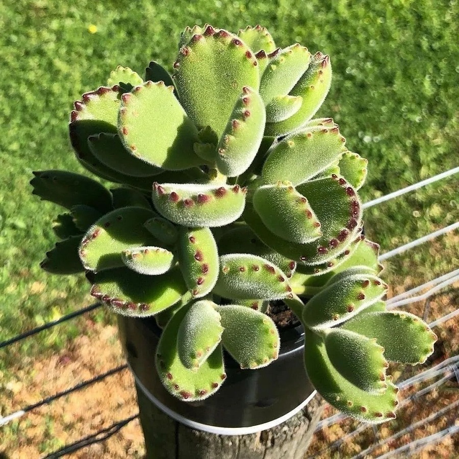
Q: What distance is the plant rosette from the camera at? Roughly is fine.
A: Around 461 millimetres
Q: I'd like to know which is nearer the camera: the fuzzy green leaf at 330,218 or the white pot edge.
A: The fuzzy green leaf
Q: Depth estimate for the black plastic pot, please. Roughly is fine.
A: Around 459 millimetres
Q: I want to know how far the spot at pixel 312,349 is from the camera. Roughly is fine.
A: Around 449 millimetres
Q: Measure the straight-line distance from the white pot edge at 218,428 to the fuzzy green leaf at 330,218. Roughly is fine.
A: Around 162 millimetres
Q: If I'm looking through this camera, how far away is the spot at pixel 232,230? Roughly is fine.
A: Around 457 millimetres
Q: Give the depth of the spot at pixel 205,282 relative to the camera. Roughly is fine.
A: Around 410 millimetres
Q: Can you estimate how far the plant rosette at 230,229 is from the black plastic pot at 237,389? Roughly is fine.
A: Around 89 millimetres
